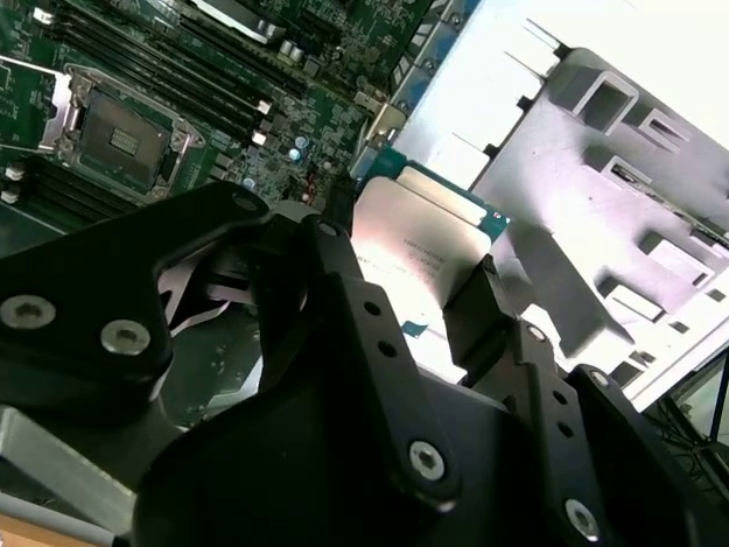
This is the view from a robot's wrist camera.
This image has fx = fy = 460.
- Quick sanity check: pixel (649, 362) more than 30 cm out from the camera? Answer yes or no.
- yes
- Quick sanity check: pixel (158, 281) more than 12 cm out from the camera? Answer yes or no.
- no
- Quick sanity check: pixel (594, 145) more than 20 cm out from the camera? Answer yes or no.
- yes
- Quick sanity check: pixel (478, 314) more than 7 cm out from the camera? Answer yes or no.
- yes
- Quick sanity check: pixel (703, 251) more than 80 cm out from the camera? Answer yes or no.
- no
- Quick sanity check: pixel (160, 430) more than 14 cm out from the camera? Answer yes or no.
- no
